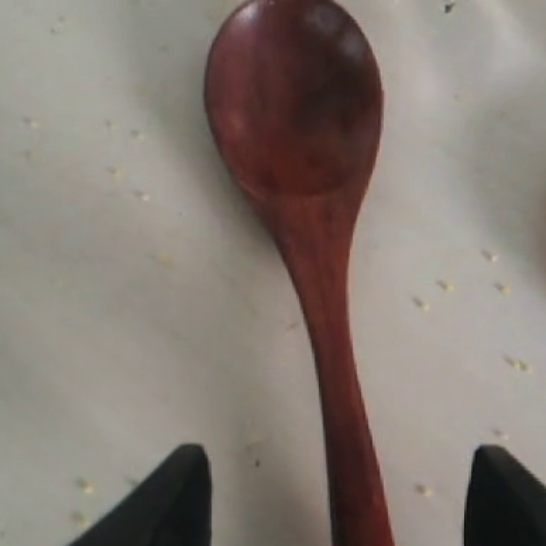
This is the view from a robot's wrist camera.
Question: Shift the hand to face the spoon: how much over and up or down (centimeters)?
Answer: That's 1 cm left and 6 cm up.

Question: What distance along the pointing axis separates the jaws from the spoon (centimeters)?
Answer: I'd say 7 cm.

